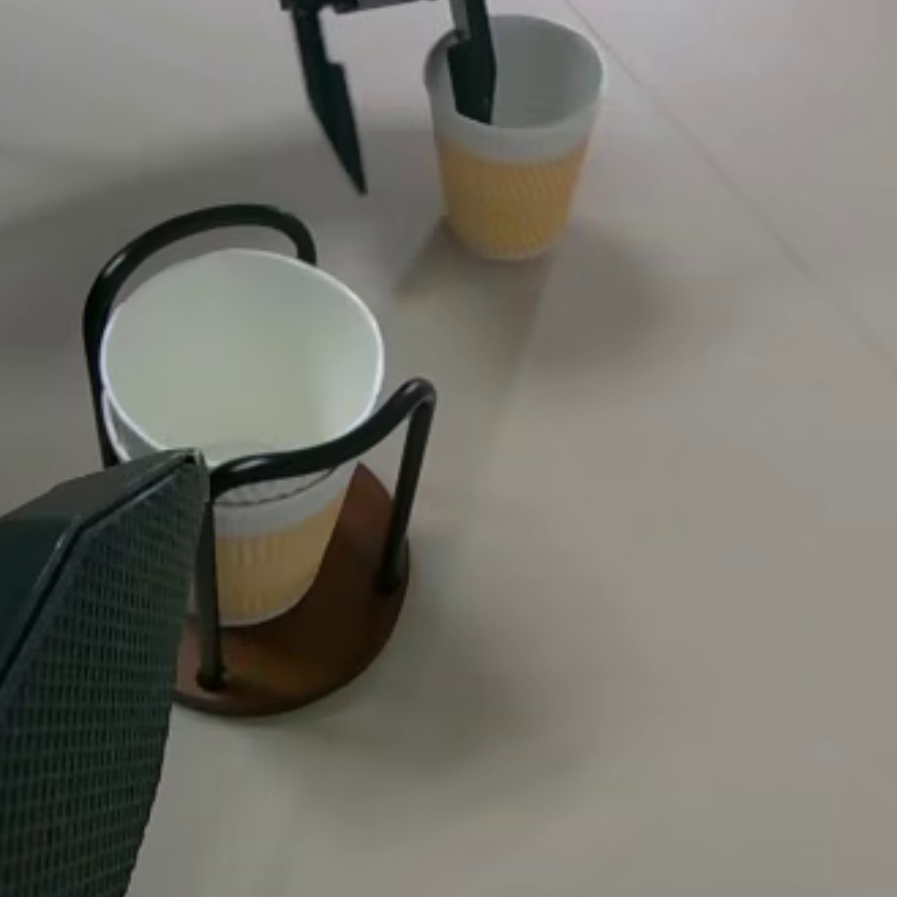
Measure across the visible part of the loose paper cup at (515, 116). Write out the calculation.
Physical size ≈ 10.6 cm
Edge pixels: (515, 14), (515, 260)
Size in pixels = 260 − 14 = 246 px
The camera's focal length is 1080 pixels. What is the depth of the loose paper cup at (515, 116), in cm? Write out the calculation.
Distance = focal length × physical size ÷ size in pixels = 1080 × 10.6 ÷ 246 = 46.5 cm
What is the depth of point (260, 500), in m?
0.266
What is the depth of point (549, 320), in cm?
46.9
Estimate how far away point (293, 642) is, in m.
0.343
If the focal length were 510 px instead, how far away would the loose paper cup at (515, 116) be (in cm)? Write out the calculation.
Distance = focal length × physical size ÷ size in pixels = 510 × 10.6 ÷ 246 = 22.0 cm
